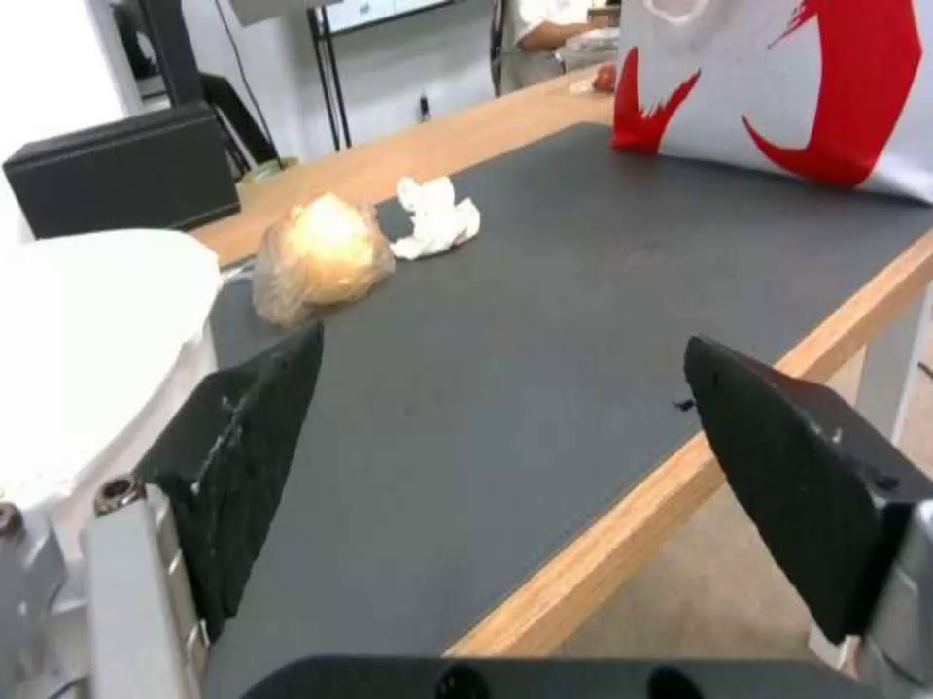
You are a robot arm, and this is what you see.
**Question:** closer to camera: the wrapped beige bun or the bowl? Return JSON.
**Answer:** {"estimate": "bowl"}

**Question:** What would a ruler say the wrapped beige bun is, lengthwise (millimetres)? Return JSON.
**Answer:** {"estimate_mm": 99}

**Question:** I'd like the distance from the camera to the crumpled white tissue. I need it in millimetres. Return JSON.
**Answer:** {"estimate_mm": 401}

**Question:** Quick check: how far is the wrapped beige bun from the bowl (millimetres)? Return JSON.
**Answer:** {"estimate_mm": 145}

